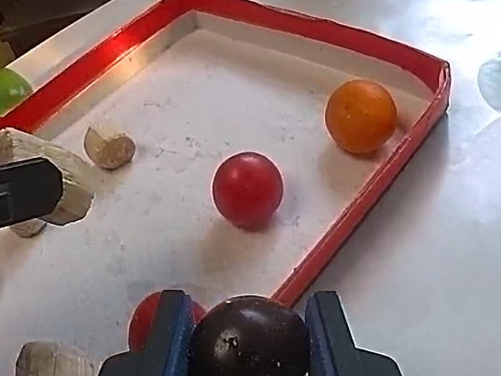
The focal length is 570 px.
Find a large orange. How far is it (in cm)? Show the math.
Position in the image: (359, 107)
Endpoints: (334, 141), (386, 90)
Apparent span = √((386 - 334)² + (141 - 90)²) = 73 px
Real span ≈ 3.5 cm
Distance = focal length × real span / apparent span = 570 × 3.5 / 73 = 27.3 cm
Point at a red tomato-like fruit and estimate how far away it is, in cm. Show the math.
Position in the image: (247, 190)
Endpoints: (229, 220), (265, 157)
Apparent span = √((265 - 229)² + (220 - 157)²) = 73 px
Real span ≈ 3.2 cm
Distance = focal length × real span / apparent span = 570 × 3.2 / 73 = 25.0 cm
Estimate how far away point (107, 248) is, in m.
0.267
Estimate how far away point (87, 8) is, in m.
1.122
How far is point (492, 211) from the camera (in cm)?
23.8
